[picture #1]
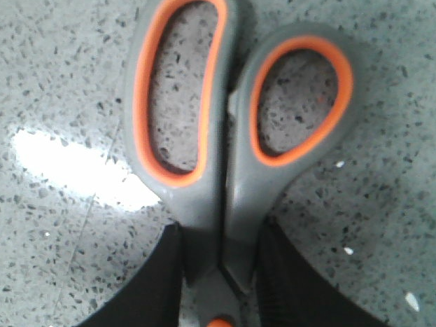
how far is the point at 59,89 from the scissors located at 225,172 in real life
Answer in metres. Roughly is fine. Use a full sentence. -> The scissors located at 225,172 and the point at 59,89 are 0.07 m apart.
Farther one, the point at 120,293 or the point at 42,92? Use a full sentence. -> Depth comparison of the point at 120,293 and the point at 42,92: the farther is the point at 42,92.
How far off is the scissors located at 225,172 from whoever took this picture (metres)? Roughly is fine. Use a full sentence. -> From where the picture was taken, the scissors located at 225,172 are about 0.12 m away.
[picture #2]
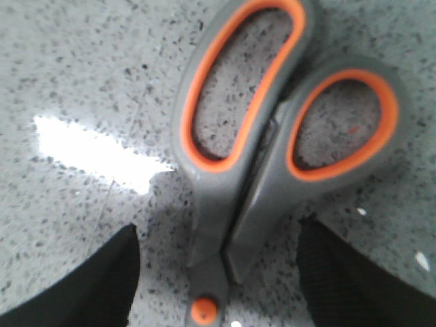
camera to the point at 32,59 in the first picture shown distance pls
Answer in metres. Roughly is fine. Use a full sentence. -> The camera is separated from the point at 32,59 in the first picture shown by 0.12 m.
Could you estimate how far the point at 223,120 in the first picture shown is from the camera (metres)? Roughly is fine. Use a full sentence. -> The estimated depth of the point at 223,120 in the first picture shown from the camera is 0.12 m.
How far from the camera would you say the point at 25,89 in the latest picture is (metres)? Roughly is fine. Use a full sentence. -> The estimated depth of the point at 25,89 in the latest picture from the camera is 0.13 m.
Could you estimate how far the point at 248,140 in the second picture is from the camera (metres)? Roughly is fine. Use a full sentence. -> The picture puts the point at 248,140 in the second picture at a depth of 0.12 m.
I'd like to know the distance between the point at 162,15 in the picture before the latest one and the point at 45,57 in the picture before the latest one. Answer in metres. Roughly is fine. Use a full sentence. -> As the crow flies, the point at 162,15 in the picture before the latest one to the point at 45,57 in the picture before the latest one is 0.04 m.
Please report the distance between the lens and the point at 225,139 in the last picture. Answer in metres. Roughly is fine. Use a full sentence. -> The range from the camera to the point at 225,139 in the last picture is 0.13 m.
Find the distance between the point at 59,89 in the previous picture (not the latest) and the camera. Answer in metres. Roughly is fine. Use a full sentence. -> Relative to the camera, the point at 59,89 in the previous picture (not the latest) sits at a depth of 0.12 m.
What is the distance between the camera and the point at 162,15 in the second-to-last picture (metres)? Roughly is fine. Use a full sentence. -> The z-distance from the camera to the point at 162,15 in the second-to-last picture is 0.12 m.
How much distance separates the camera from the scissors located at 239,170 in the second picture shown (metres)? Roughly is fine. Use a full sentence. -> The scissors located at 239,170 in the second picture shown appears at a camera distance of 0.12 m.
